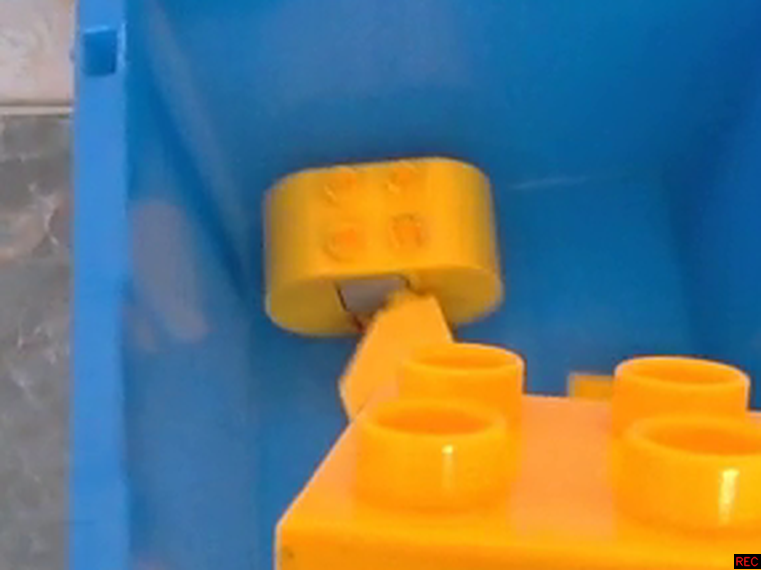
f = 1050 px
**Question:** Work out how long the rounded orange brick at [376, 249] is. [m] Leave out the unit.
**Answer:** 0.060

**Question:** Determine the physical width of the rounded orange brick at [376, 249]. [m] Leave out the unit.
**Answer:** 0.037

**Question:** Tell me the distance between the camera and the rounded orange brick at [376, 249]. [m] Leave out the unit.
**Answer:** 0.265

